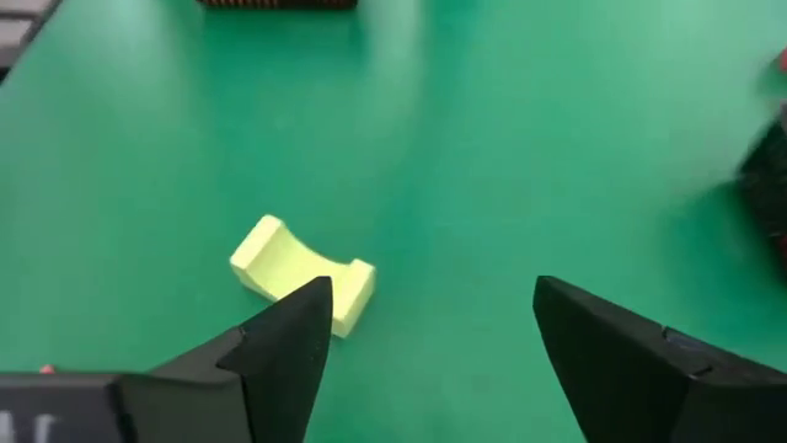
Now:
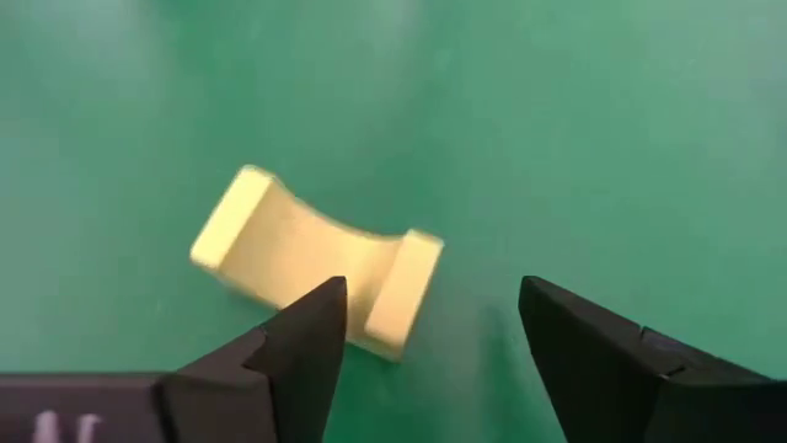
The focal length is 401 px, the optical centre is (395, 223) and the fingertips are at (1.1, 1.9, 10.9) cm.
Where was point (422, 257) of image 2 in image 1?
[358, 276]
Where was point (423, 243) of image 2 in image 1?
[361, 268]
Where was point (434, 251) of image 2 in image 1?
[365, 273]
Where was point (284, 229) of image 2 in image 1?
[284, 253]
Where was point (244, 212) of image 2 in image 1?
[262, 240]
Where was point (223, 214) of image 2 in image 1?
[250, 240]
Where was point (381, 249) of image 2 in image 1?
[340, 270]
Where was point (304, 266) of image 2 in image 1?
[295, 275]
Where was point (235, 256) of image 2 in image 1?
[255, 265]
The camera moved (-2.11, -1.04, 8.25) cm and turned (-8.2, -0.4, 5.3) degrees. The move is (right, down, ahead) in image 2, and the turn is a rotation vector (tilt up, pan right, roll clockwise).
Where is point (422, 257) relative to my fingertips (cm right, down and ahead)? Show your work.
Match in image 1: (358, 276)
Lens distortion: small
Corrected for the turn = (358, 276) rotated by (8.2, 0.4, -5.3) degrees = (364, 221)
Disparity in x = 364 - 422 = -58 px
Pixels from centre = 364 - 395 = -31 px
Depth = (focal length * move right - pixels from centre * move ahead) / disparity = (401 * (-2.11) - (-31) * 8.25) / (-58) = (-846.11 - (-255.75)) / (-58) = -590.36 / (-58) = 10.2 cm
Right of the camera = (x - centre x) * depth / focal length = (422 - 395) * 10.2 / 401 = 0.7 cm
Down from the camera = (y - centre y) * depth / focal length = (257 - 223) * 10.2 / 401 = 0.9 cm
Offset = (right, down, depth) - fingertips = (0.7, 0.9, 10.2) - (1.1, 1.9, 10.9) = (-0.4, -1.0, -0.7) cm
Would closing now pinch that exact spot? maybe
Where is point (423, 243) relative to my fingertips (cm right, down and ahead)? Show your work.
Match in image 1: (361, 268)
Lens distortion: small
Corrected for the turn = (361, 268) rotated by (8.2, 0.4, -5.3) degrees = (366, 213)
Disparity in x = 366 - 423 = -57 px
Pixels from centre = 366 - 395 = -29 px
Depth = (focal length * move right - pixels from centre * move ahead) / disparity = (401 * (-2.11) - (-29) * 8.25) / (-57) = (-846.11 - (-239.25)) / (-57) = -606.86 / (-57) = 10.6 cm
Right of the camera = (x - centre x) * depth / focal length = (423 - 395) * 10.6 / 401 = 0.7 cm
Down from the camera = (y - centre y) * depth / focal length = (243 - 223) * 10.6 / 401 = 0.5 cm
Offset = (right, down, depth) - fingertips = (0.7, 0.5, 10.6) - (1.1, 1.9, 10.9) = (-0.4, -1.4, -0.3) cm
Would closing now pinch that exact spot? maybe
